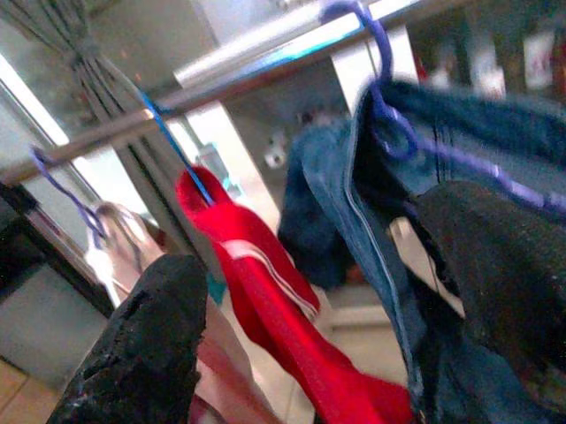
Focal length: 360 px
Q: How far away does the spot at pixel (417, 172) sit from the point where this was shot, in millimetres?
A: 171 millimetres
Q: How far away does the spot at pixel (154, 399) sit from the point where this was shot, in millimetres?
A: 66 millimetres
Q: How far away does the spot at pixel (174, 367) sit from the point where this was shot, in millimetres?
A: 73 millimetres
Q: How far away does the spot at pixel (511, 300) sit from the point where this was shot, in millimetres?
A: 69 millimetres
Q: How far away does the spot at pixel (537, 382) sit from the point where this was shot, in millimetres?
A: 63 millimetres
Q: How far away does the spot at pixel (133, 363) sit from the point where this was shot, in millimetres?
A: 64 millimetres
